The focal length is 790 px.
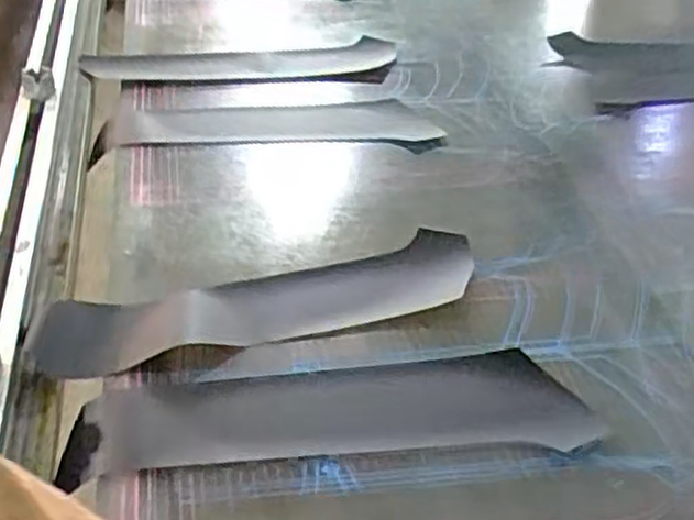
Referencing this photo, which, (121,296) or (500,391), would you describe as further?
(121,296)

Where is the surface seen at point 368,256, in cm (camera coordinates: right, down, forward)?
(2.3, -0.3, 82.6)

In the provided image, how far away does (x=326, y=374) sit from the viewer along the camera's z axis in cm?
70.8

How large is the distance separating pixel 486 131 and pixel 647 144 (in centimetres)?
21.1

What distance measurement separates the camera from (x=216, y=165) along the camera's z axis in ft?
3.187

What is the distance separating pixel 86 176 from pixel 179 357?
39.9 cm

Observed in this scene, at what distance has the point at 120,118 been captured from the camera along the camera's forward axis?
3.642 ft

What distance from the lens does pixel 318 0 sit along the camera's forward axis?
4.428 feet

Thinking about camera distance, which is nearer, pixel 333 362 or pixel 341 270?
pixel 333 362

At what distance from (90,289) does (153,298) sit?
76 millimetres

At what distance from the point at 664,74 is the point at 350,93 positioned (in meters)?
0.454

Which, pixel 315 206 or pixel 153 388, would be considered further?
pixel 315 206

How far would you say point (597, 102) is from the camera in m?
1.083

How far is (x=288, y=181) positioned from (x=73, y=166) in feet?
0.934

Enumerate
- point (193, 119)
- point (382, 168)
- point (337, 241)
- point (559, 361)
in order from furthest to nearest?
point (193, 119)
point (382, 168)
point (337, 241)
point (559, 361)

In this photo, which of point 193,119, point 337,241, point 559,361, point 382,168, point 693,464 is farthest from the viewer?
point 193,119

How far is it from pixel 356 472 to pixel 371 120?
552 mm

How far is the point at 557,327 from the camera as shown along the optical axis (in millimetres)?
757

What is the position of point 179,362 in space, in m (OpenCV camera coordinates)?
(-0.149, 0.091, 0.705)

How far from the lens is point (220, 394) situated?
68.6cm

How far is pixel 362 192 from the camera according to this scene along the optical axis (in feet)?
3.069

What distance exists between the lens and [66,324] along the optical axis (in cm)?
73.1

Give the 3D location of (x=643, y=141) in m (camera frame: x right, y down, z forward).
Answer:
(0.391, -0.156, 1.037)
